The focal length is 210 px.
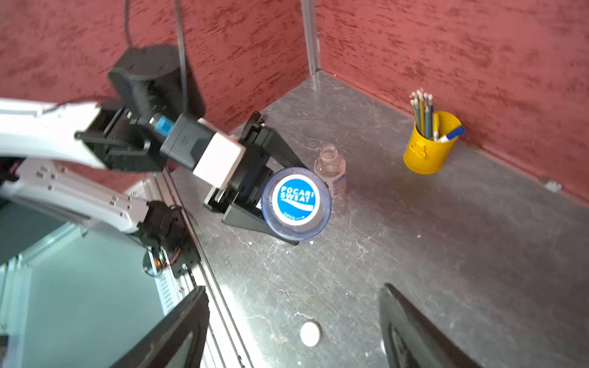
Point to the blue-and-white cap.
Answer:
[297, 199]

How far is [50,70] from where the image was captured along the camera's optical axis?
0.474 meters

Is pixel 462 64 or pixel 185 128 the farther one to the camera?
pixel 462 64

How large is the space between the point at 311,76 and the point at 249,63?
26.5 cm

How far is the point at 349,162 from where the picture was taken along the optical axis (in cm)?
60.4

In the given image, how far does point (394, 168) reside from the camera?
0.564 metres

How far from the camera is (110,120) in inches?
9.70

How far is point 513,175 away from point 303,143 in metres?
0.533

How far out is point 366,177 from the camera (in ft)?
1.865

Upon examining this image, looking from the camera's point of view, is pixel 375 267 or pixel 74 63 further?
pixel 74 63

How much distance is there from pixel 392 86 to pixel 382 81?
0.042 meters

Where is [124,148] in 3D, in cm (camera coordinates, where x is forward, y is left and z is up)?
(23.5, 18.9, 3.4)

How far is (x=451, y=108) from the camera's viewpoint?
0.561m

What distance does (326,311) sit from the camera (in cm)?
42.5

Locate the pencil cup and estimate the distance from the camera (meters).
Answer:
(427, 153), 0.478 meters

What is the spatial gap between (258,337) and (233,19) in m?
0.802

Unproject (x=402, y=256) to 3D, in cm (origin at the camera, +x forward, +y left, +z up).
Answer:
(44.9, -24.3, -15.5)

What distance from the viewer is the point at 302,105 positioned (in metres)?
0.783

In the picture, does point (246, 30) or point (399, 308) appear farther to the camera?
point (246, 30)
